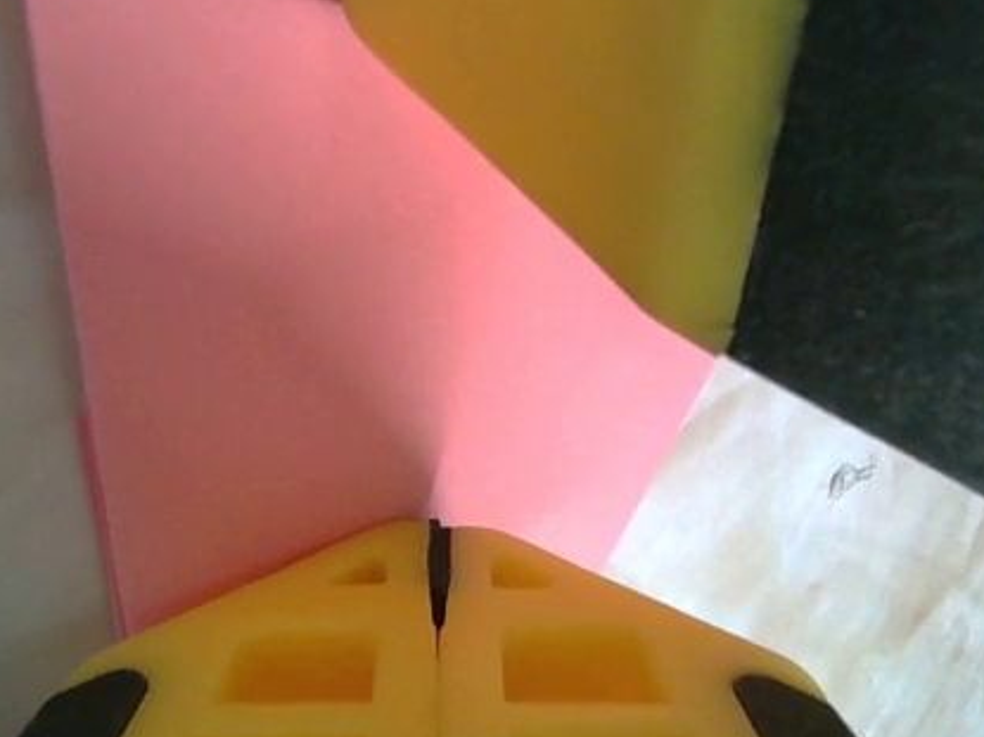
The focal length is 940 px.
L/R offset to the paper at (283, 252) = Left: 13 mm.
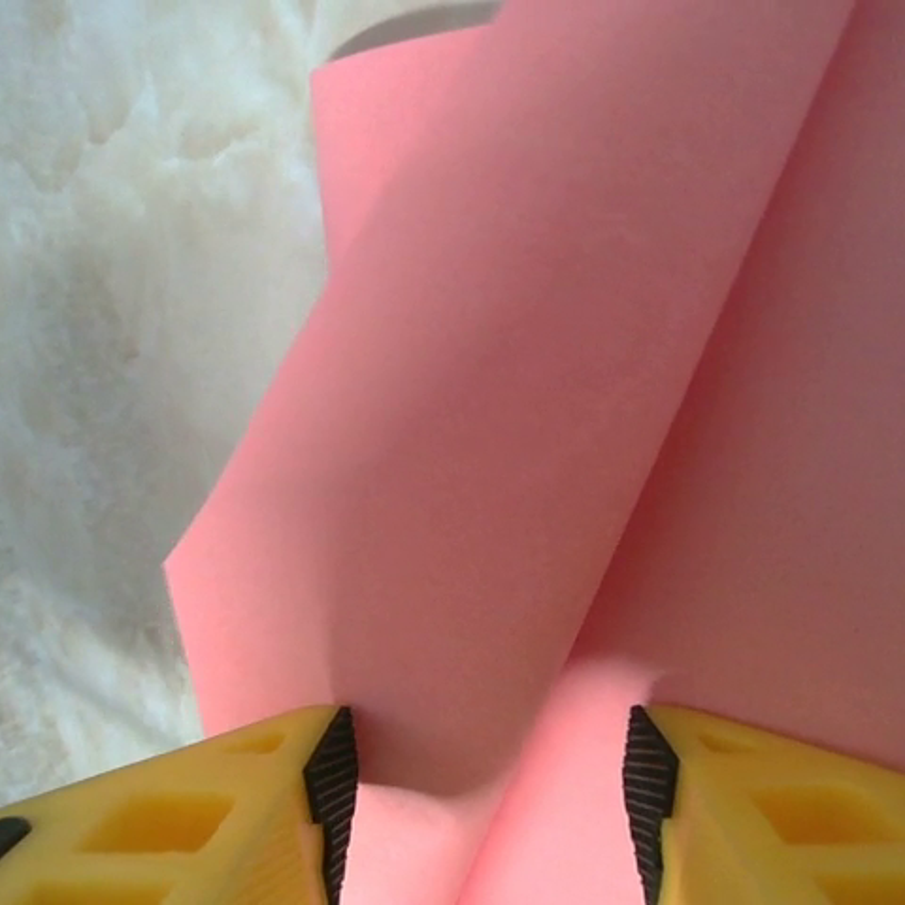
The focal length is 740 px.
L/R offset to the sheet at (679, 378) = Right: 19 mm.
